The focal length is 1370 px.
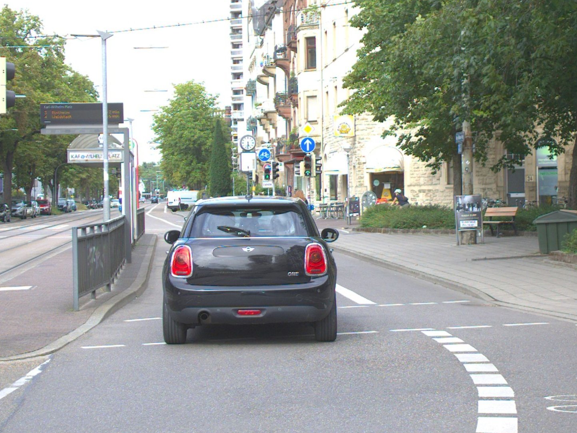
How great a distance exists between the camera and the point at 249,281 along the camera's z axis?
1254 cm

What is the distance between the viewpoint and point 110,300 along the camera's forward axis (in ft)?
58.4

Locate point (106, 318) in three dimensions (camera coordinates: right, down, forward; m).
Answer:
(-2.16, 1.21, 16.24)

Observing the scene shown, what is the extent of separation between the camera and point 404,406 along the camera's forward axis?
9471 mm

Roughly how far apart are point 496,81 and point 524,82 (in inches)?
156

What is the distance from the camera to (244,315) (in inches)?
488

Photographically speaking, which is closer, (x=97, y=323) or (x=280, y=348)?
(x=280, y=348)

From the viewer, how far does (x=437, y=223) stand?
43826 mm

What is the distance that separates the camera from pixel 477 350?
12684 mm

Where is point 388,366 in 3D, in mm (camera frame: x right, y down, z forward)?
(848, 1269, 11627)

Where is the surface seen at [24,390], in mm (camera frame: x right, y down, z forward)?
(-2023, 1328, 10490)

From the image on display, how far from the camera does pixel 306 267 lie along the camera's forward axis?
41.1 feet

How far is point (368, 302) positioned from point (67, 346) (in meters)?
6.74

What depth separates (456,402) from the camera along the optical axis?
31.7ft

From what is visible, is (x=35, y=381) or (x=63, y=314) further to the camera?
(x=63, y=314)

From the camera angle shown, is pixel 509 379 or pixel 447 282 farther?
pixel 447 282

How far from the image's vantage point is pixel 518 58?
2510 centimetres

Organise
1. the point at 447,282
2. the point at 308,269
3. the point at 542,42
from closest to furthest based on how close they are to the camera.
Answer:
the point at 308,269 → the point at 447,282 → the point at 542,42

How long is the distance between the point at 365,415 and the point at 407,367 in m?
2.39

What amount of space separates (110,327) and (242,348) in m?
2.90

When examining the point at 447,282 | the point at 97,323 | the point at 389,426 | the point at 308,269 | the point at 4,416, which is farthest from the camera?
the point at 447,282

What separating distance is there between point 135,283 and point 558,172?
141 feet

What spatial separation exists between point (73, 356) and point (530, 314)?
6729 millimetres
